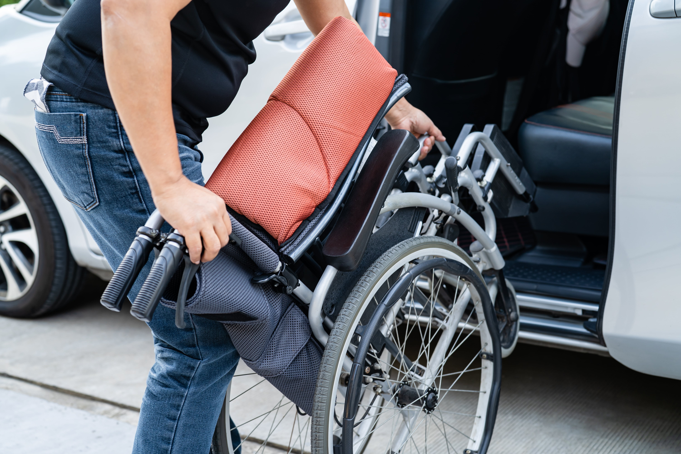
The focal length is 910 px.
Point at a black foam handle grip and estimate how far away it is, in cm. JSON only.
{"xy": [126, 273], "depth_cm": 134.4}
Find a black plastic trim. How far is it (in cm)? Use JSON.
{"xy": [367, 199], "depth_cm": 157.7}
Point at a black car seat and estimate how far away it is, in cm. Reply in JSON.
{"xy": [570, 165], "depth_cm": 236.5}
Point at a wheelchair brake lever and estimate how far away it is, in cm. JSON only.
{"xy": [184, 290], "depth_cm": 135.8}
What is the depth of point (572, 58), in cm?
284.2
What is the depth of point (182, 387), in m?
1.571
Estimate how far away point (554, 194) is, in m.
2.467
